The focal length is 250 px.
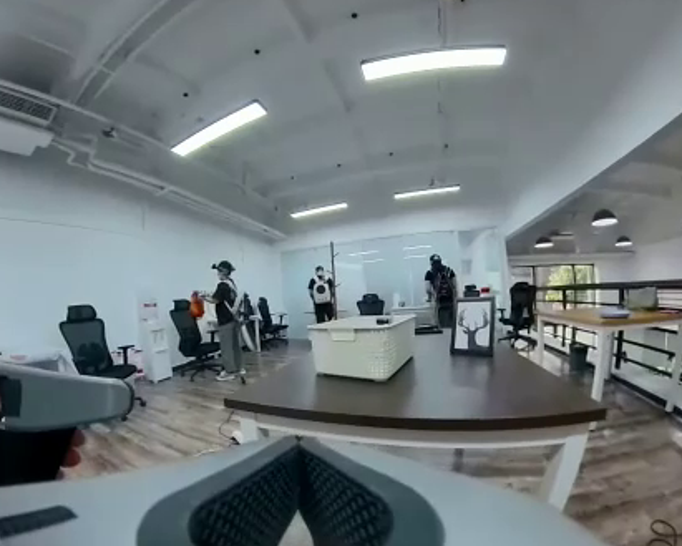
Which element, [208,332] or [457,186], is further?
[457,186]

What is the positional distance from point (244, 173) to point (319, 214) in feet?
6.839

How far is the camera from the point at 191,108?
2.829 meters

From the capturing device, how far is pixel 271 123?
3682 millimetres

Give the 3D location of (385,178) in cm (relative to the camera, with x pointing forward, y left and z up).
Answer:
(553.9, -100.3, 208.8)

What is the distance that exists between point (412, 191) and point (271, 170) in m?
2.834

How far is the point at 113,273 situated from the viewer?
8.543 ft

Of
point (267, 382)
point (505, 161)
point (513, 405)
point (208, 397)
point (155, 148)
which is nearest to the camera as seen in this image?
point (513, 405)

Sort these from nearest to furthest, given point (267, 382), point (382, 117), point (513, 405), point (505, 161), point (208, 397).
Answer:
point (513, 405) → point (267, 382) → point (208, 397) → point (382, 117) → point (505, 161)

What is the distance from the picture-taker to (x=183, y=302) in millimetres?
3306

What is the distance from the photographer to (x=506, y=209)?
4.955 metres

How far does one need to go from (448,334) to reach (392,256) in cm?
453.1

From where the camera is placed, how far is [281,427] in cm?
48.2

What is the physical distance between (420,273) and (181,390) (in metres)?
4.952

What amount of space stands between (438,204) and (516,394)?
5.690 metres

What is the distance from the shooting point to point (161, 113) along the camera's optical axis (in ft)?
8.878

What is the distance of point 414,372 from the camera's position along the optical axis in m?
0.676

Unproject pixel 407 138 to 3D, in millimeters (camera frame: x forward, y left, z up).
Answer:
(4423, -1231, 2446)

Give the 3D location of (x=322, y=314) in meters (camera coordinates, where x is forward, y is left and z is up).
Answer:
(4.839, 0.350, -0.804)

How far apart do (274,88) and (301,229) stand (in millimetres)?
3659

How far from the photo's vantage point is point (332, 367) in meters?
0.672

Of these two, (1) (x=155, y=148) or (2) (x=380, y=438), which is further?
(1) (x=155, y=148)
